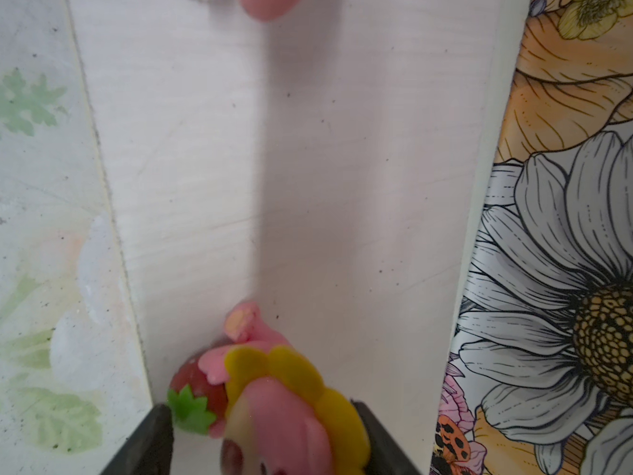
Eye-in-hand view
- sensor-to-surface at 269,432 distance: 7.7 centimetres.
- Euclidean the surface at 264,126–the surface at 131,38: 4.6 centimetres.
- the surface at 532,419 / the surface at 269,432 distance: 43.3 centimetres.
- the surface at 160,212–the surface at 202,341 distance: 4.8 centimetres.
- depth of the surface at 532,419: 40.3 centimetres.
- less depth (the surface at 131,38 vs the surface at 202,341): The surface at 131,38.
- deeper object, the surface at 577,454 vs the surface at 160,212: The surface at 577,454.
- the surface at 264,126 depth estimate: 10.9 centimetres.
